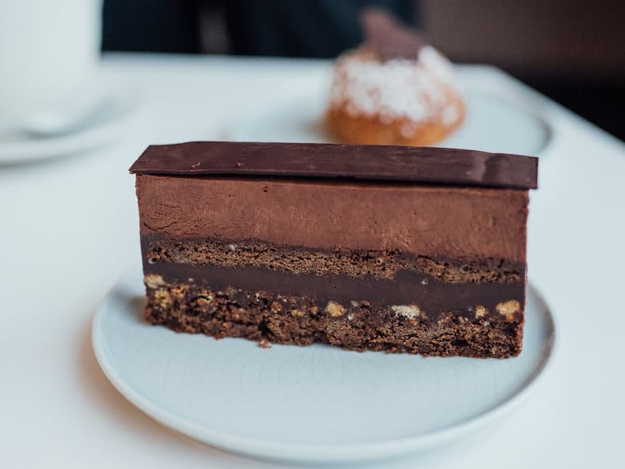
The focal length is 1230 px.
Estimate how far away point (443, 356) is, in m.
0.364
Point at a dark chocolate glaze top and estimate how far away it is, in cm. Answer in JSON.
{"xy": [343, 164], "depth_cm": 35.7}
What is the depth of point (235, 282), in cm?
37.8
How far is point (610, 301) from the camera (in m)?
0.397
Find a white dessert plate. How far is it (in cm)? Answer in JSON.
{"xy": [476, 129], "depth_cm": 52.6}
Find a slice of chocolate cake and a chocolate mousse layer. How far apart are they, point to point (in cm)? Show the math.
Slice of chocolate cake: at (336, 245), depth ~ 36.7 cm
Chocolate mousse layer: at (339, 213), depth ~ 36.1 cm
Gap in the image plane ~ 0.9 cm
Depth gap = 36.7 - 36.1 = 0.6 cm
Distance = sqrt(gap in the image plane**2 + depth gap**2) = sqrt(0.9**2 + 0.6**2) = 1.1 cm
